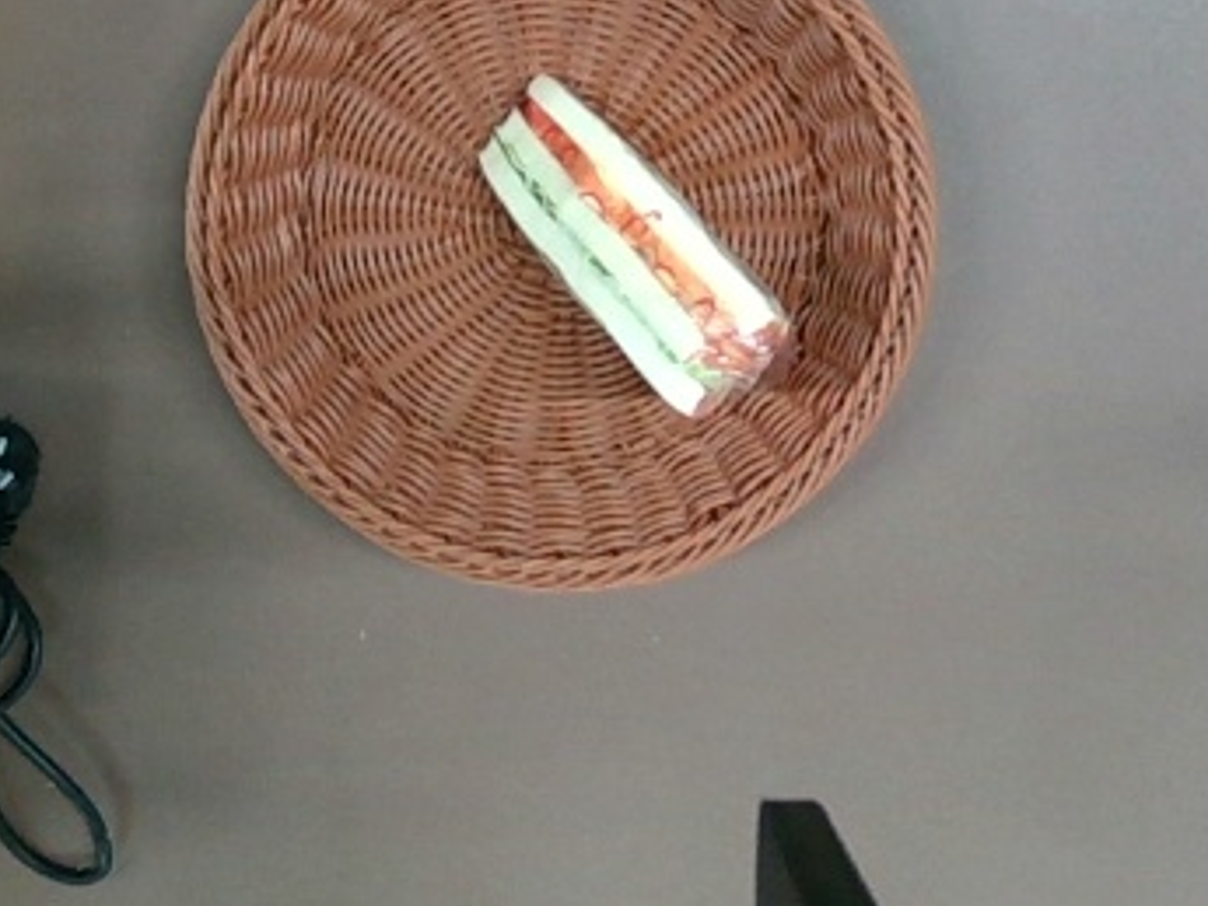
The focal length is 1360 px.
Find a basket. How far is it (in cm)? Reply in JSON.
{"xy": [397, 344], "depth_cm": 58.3}
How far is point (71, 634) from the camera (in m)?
0.628
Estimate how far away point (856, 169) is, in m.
0.540
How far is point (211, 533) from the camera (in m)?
0.616
